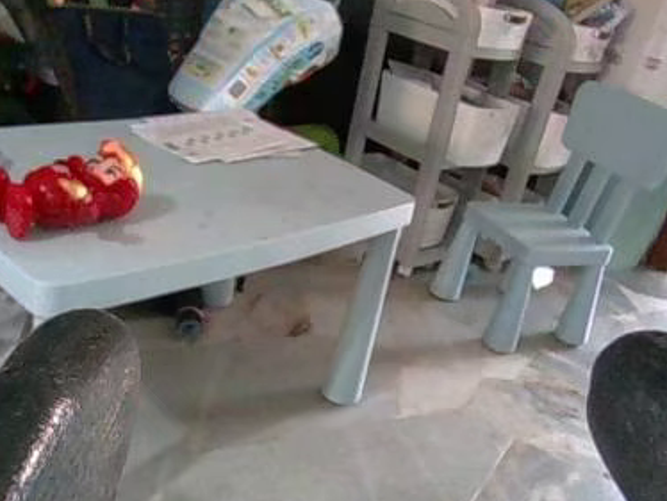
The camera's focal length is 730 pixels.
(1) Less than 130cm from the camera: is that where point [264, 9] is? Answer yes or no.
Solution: No.
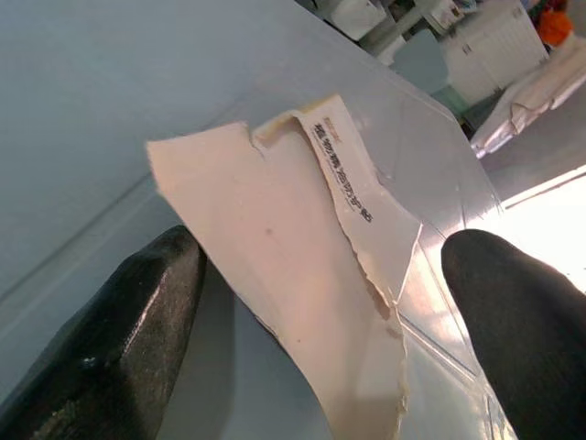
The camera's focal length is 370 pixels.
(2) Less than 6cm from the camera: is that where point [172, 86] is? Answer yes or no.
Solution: No.
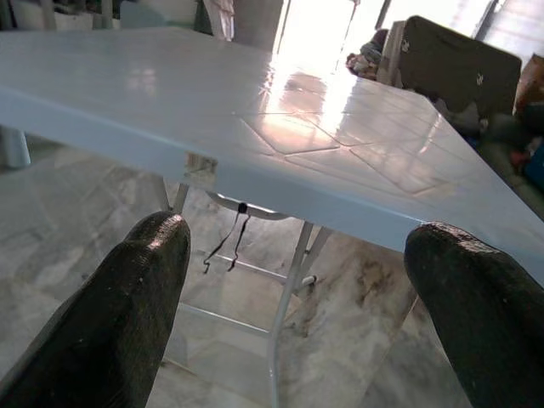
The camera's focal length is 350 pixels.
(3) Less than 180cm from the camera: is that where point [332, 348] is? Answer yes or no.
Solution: Yes.
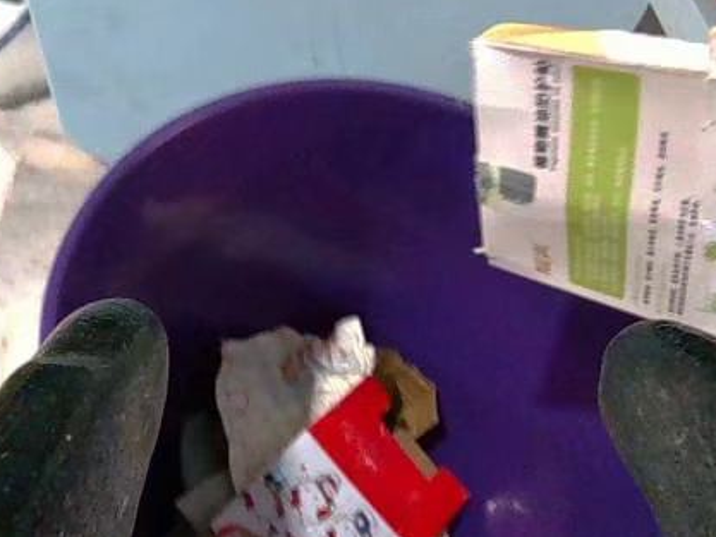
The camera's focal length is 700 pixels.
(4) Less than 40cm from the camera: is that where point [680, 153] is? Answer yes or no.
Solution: Yes.
